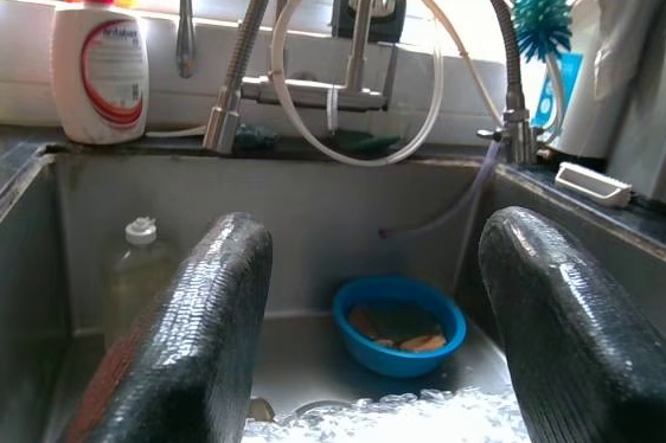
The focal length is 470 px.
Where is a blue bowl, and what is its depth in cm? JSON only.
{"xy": [389, 361], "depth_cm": 53.0}
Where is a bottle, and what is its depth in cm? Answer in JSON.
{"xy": [98, 56], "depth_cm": 44.7}
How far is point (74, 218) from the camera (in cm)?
48.5
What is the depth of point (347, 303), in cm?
61.0
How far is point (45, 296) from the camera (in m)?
0.43
